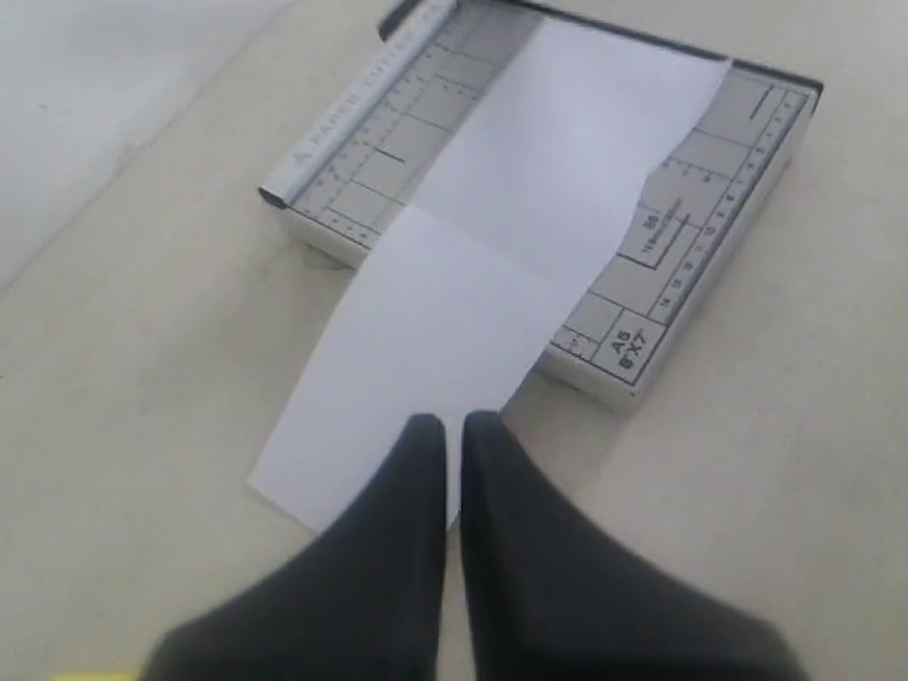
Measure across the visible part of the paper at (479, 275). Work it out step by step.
True span ~ 29.7 cm
Edges: (323, 528), (625, 39)
Span in the image = sqrt((625 - 323)**2 + (528 - 39)**2) = 575 px
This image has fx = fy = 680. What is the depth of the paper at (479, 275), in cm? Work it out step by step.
Distance = focal length * true span / span in the image = 680 * 29.7 / 575 = 35.1 cm
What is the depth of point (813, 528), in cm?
27.9
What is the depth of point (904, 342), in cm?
30.7
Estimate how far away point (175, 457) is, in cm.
35.1
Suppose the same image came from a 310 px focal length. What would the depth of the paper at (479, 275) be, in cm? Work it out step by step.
Distance = focal length * true span / span in the image = 310 * 29.7 / 575 = 16.0 cm
